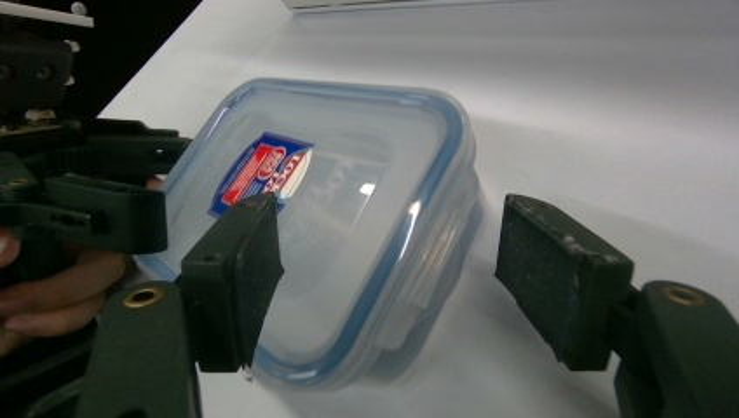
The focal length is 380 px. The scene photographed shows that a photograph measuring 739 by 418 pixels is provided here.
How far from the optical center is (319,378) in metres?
0.09

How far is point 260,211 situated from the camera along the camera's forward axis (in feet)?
0.27

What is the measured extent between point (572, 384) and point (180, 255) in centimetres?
12.8

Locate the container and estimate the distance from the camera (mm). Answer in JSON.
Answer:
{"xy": [349, 201], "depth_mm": 104}

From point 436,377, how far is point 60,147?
0.20m

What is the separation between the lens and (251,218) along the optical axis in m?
0.08

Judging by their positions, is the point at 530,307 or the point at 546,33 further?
the point at 546,33

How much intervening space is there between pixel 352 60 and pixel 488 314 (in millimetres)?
180

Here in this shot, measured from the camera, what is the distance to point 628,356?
65 millimetres

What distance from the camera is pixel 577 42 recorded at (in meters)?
0.16

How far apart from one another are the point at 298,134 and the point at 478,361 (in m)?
0.09

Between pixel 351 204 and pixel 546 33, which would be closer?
pixel 351 204

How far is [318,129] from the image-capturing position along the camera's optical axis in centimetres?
12.5

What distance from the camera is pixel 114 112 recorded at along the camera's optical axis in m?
0.41

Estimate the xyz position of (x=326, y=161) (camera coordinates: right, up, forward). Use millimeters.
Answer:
(-13, 14, 116)

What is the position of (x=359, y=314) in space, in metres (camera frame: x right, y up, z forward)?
(-0.002, -0.024, 0.086)

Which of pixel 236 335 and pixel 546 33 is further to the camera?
pixel 546 33

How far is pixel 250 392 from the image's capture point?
0.502 feet
